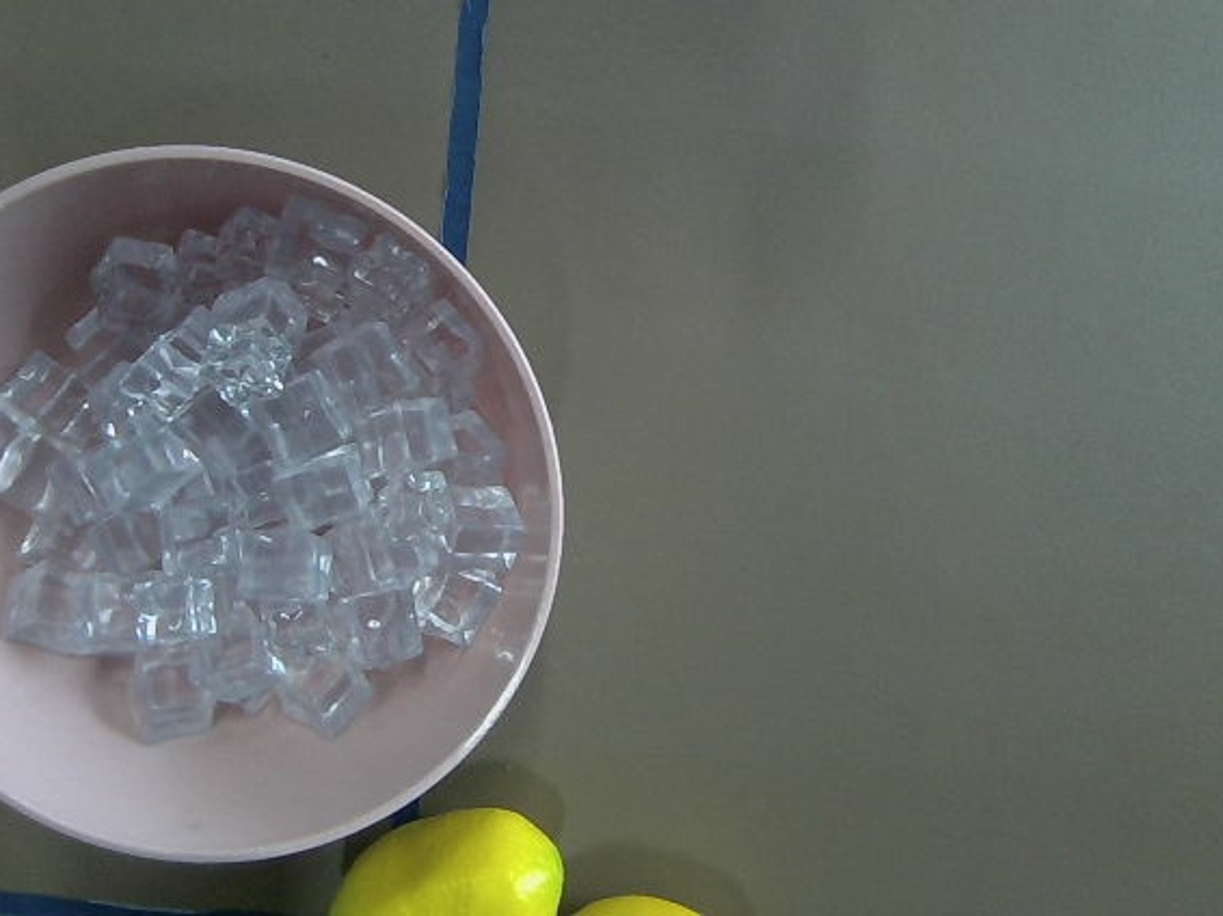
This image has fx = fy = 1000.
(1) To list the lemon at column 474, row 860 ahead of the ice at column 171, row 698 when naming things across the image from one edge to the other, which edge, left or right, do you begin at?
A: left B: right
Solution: B
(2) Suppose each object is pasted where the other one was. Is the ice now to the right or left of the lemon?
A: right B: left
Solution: A
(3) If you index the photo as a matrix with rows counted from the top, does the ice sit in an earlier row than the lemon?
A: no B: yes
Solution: B
